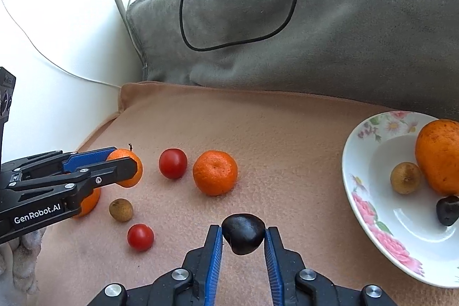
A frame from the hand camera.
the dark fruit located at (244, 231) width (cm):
2.2
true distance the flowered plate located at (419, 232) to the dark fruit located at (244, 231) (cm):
13.7
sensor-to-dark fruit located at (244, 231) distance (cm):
11.4
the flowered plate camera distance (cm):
12.5
